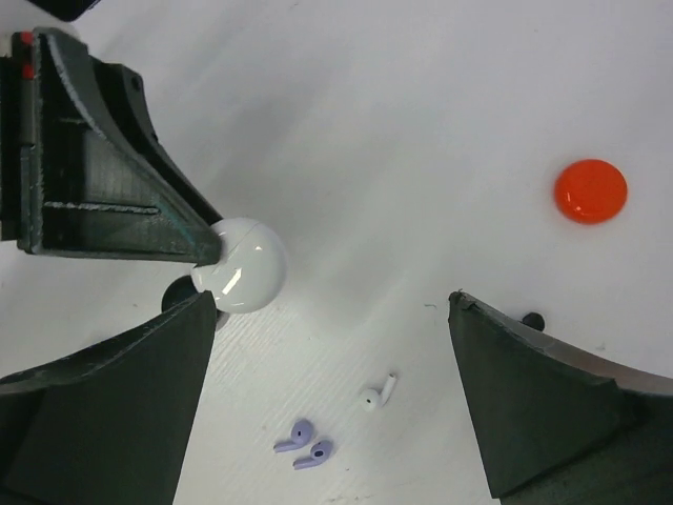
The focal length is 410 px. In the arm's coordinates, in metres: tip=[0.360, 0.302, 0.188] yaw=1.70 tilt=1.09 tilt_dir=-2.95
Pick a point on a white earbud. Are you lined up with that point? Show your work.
White earbud: at (372, 400)
Spot straight below the gripper: (360, 319)
Offset right in the image ~ 0.008 m
Offset up in the image ~ -0.060 m
Image right, in the arm's axes = (cos(yaw), sin(yaw)) = (cos(1.70), sin(1.70)) = (-0.129, 0.992)
Image up, in the arm's axes = (-sin(yaw), cos(yaw)) = (-0.992, -0.129)
Move = offset right * image right + offset up * image up = 0.008 * (-0.129, 0.992) + (-0.060) * (-0.992, -0.129) = (0.058, 0.016) m
Goal = tip + move = (0.360, 0.302) + (0.058, 0.016) = (0.418, 0.318) m
Length of the move = sqrt(0.058**2 + 0.016**2) = 0.060 m
Lined up (within 0.02 m)? 0.060 >= 0.02, so no
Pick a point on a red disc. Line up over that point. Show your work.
Red disc: at (590, 189)
Spot straight below the gripper: (360, 319)
Offset right in the image ~ 0.171 m
Offset up in the image ~ 0.091 m
Image right, in the arm's axes = (cos(yaw), sin(yaw)) = (cos(1.70), sin(1.70)) = (-0.129, 0.992)
Image up, in the arm's axes = (-sin(yaw), cos(yaw)) = (-0.992, -0.129)
Move = offset right * image right + offset up * image up = 0.171 * (-0.129, 0.992) + 0.091 * (-0.992, -0.129) = (-0.112, 0.158) m
Goal = tip + move = (0.360, 0.302) + (-0.112, 0.158) = (0.248, 0.460) m
Length of the move = sqrt((-0.112)**2 + 0.158**2) = 0.194 m
Lined up before the move (within 0.02 m)? 0.194 >= 0.02, so no
